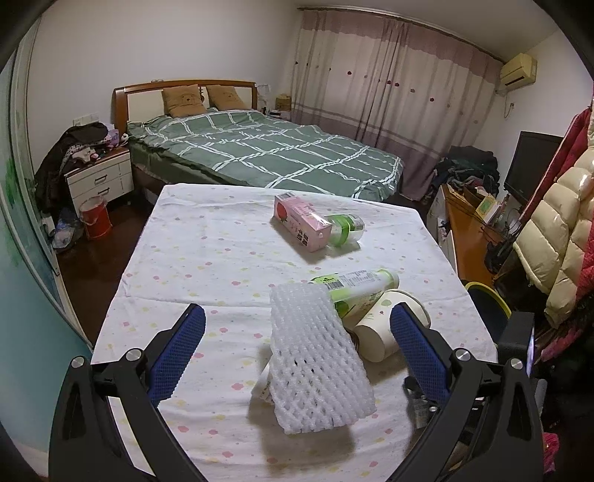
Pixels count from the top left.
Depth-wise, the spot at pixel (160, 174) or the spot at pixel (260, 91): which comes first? The spot at pixel (160, 174).
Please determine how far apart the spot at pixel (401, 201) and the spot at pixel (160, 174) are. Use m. 2.72 m.
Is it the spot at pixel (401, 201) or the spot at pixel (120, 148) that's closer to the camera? The spot at pixel (120, 148).
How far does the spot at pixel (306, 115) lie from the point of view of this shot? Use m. 3.04 m.
